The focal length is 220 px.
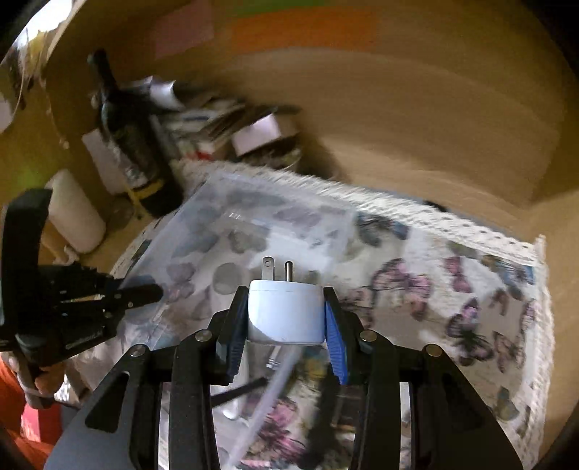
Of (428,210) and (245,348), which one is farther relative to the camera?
(428,210)

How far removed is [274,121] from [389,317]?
26.8 cm

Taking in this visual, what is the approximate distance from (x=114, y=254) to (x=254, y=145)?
286 millimetres

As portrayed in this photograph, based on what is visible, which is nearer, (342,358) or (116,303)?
(342,358)

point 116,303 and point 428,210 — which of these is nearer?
point 116,303

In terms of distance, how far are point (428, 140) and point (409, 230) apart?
5.38 inches

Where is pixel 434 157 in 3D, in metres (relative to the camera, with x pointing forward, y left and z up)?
(0.257, -0.224, 0.121)

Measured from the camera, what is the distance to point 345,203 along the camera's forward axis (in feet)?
0.925

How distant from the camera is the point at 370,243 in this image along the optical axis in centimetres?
25.2

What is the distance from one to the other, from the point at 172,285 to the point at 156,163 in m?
0.177

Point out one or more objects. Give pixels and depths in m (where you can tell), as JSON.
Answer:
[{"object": "tray", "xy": [203, 203]}, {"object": "white plug adapter", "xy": [286, 311], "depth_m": 0.102}]

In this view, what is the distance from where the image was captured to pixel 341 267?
237 millimetres

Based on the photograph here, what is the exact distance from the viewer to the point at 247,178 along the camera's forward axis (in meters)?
0.254

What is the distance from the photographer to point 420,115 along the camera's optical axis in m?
0.224

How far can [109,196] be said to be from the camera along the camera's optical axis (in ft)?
1.142

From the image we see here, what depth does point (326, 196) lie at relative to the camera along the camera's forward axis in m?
0.286

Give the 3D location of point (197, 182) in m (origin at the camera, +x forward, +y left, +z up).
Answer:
(0.328, 0.137, 0.092)

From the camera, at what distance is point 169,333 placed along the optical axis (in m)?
0.201
